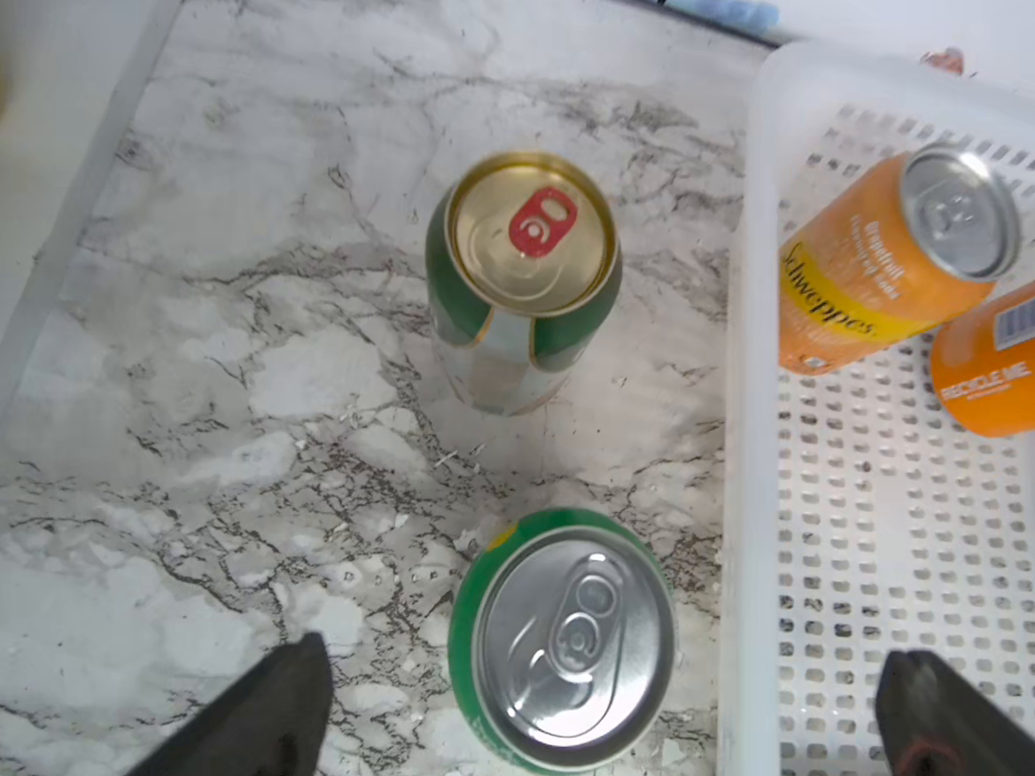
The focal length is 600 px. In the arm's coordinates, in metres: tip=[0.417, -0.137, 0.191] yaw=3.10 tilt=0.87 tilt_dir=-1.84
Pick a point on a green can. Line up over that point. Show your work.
Green can: pixel (564, 642)
Going straight down, the gripper lands at: (539, 642)
Offset right in the picture ≈ 0.006 m
Offset up in the picture ≈ -0.001 m
Picture right, in the arm's axes = (cos(yaw), sin(yaw)) = (cos(3.10), sin(3.10)) = (-0.999, 0.042)
Picture up, in the arm's axes = (-sin(yaw), cos(yaw)) = (-0.042, -0.999)
Move = offset right × picture right + offset up × picture up = 0.006 × (-0.999, 0.042) + (-0.001) × (-0.042, -0.999) = (-0.006, 0.001) m
Target = tip + move = (0.417, -0.137) + (-0.006, 0.001) = (0.411, -0.136) m
Length of the move = √((-0.006)² + 0.001²) = 0.006 m
Lined up before moving (within 0.02 m)? 0.006 < 0.02, so yes
